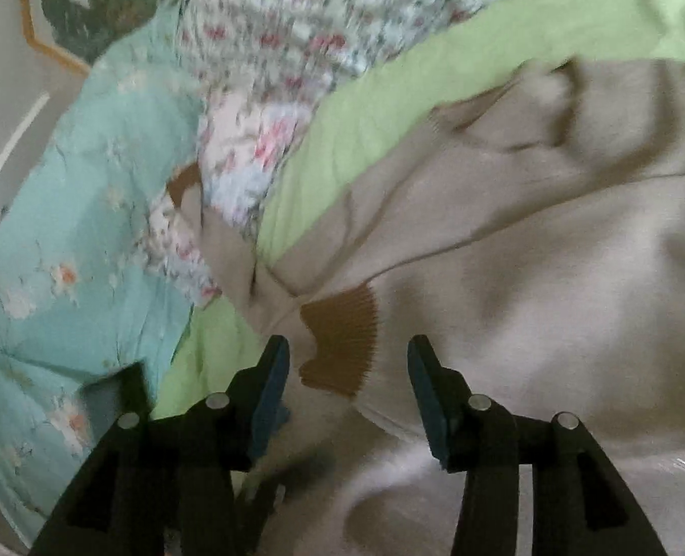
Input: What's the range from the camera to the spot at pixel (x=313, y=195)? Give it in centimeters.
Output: roughly 41.2 cm
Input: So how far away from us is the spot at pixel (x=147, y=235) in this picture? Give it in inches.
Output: roughly 21.6 in
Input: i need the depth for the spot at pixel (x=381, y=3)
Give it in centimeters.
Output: roughly 31.0 cm
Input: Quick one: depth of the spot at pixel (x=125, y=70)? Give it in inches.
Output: roughly 18.1 in
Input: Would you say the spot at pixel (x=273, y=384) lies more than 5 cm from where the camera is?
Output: yes
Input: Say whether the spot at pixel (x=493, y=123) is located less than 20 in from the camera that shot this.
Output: yes
